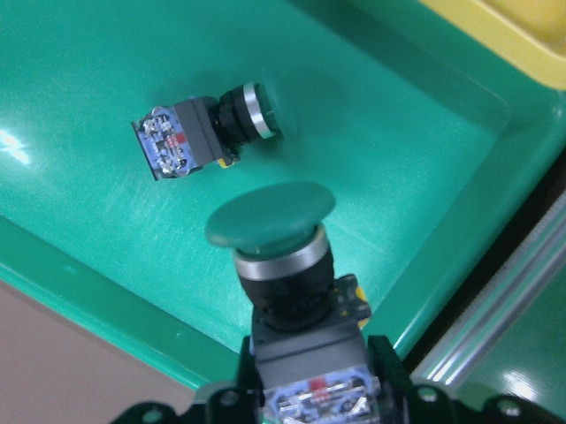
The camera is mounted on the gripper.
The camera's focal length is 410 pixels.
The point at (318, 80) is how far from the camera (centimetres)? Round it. 22 centimetres
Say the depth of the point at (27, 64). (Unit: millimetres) 232 millimetres
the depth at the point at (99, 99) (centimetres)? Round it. 23 centimetres
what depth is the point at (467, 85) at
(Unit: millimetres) 218 millimetres
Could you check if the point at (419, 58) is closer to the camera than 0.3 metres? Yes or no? Yes
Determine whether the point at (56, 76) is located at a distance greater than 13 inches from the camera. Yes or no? No
